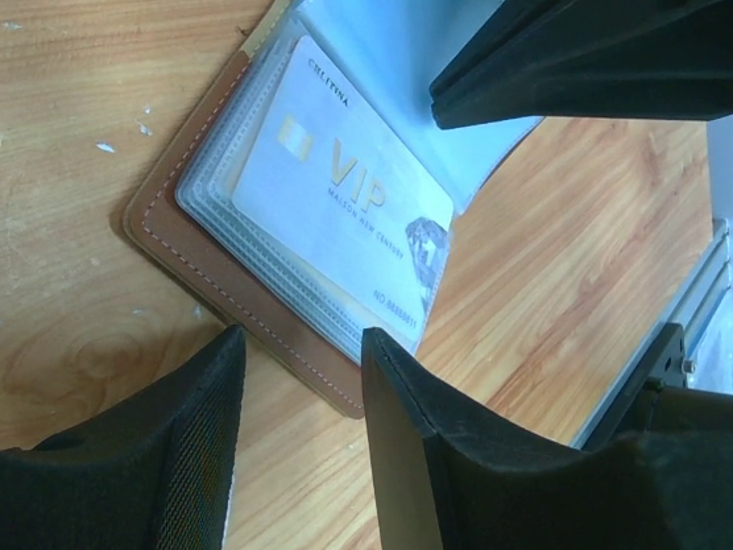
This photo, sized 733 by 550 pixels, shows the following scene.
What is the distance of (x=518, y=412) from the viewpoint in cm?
27.8

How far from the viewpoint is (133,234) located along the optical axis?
0.125 meters

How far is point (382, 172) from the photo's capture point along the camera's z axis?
6.81 inches

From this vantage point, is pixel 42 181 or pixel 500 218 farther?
pixel 500 218

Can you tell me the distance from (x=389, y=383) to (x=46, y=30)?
99 millimetres

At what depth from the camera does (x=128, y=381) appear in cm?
12.7

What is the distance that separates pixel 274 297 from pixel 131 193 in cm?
4.7

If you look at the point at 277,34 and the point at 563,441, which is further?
the point at 563,441

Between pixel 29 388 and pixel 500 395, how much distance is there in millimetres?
203

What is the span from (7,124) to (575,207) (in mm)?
281

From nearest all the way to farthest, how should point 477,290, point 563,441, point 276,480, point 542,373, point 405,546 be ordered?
point 405,546 < point 276,480 < point 477,290 < point 542,373 < point 563,441

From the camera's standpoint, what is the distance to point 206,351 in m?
0.121

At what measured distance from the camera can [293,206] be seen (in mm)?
145

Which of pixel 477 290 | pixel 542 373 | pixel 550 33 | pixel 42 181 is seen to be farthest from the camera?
pixel 542 373

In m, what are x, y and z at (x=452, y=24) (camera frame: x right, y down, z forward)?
(0.027, -0.081, 0.186)

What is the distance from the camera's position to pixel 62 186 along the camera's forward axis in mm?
114

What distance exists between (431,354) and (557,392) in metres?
0.119

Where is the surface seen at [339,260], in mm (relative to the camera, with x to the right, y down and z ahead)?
(-8, -4, 159)

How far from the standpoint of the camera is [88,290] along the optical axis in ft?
0.391

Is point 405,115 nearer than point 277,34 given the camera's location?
No

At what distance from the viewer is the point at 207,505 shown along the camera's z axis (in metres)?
0.105

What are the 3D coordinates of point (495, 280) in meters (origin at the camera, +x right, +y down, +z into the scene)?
(0.055, 0.002, 0.256)

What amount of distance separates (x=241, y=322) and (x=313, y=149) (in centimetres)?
5.0
